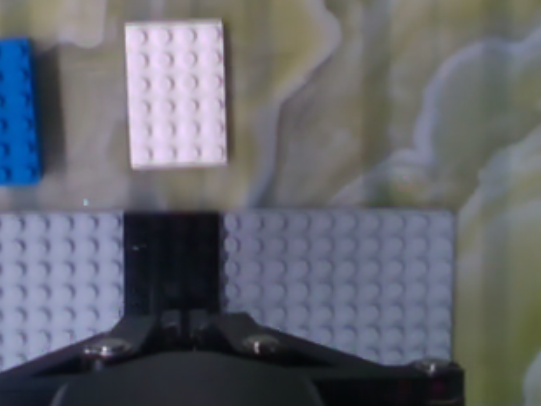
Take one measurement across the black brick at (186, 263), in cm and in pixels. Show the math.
Physical size ≈ 3.3 cm
Edges: (124, 263), (222, 263)
Size in the image = 222 − 124 = 98 px
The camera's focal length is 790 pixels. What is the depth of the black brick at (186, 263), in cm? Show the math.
Distance = focal length × physical size / size in the image = 790 × 3.3 / 98 = 26.6 cm
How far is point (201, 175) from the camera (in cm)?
26.7
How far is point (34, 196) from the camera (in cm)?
26.5
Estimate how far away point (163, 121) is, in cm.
26.2
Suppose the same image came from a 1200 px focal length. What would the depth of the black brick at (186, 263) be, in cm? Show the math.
Distance = focal length × physical size / size in the image = 1200 × 3.3 / 98 = 40.4 cm
